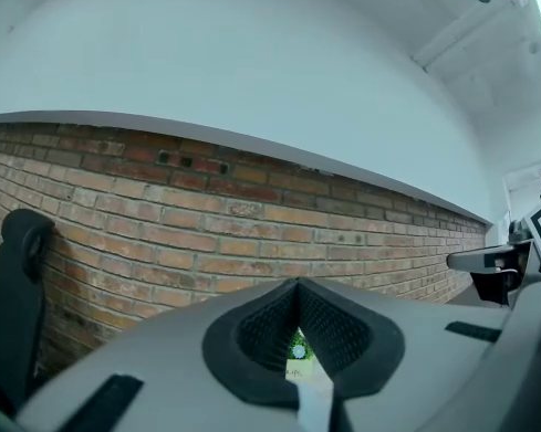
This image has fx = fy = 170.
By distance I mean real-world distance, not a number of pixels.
Question: Measure the straight-line distance from point column 288, row 187 to point column 366, row 129. Tell me briefly.
Answer: Straight line: 0.357 meters.

Question: Can you measure point column 143, row 228 to point column 241, row 59? Tell me briefly.
Answer: Around 0.592 meters, point to point.

Question: the depth at point column 337, row 263? Answer in a sentence.
Answer: It's about 0.575 meters away.

Question: Estimate depth: point column 366, row 99. Answer in a sentence.
Answer: The camera is 0.508 meters from point column 366, row 99.

